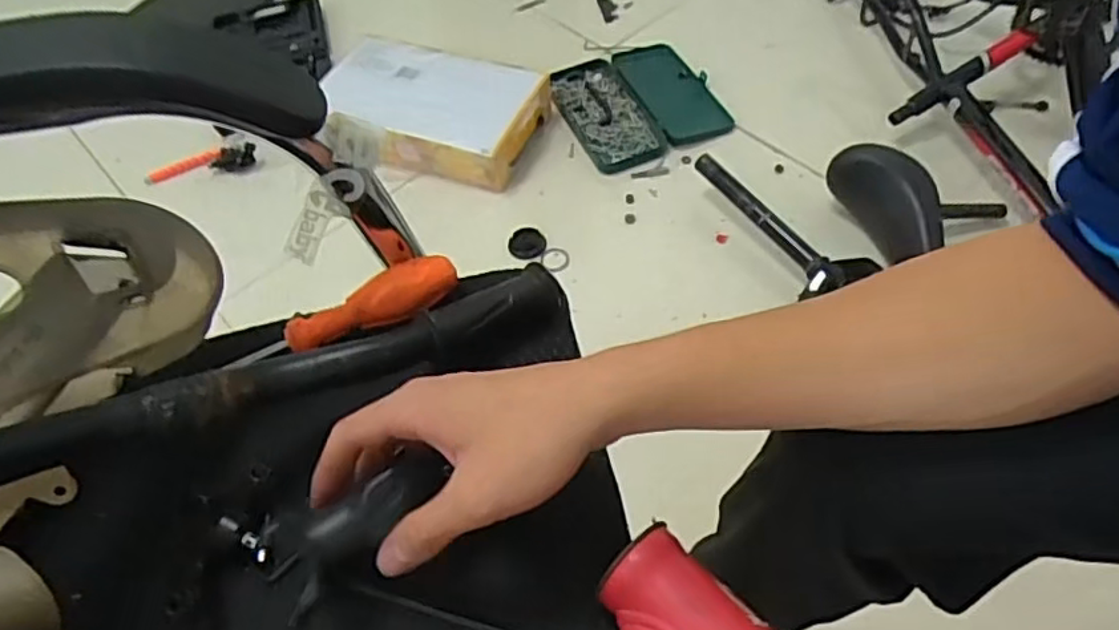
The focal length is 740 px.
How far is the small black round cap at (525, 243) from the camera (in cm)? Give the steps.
Edge pixels: (507, 244), (547, 244)
Real span ≈ 5.9 cm
Span in pixels = 547 − 507 = 40 px
Distance from the camera = focal length × real span / span in pixels = 740 × 5.9 / 40 = 109.2 cm
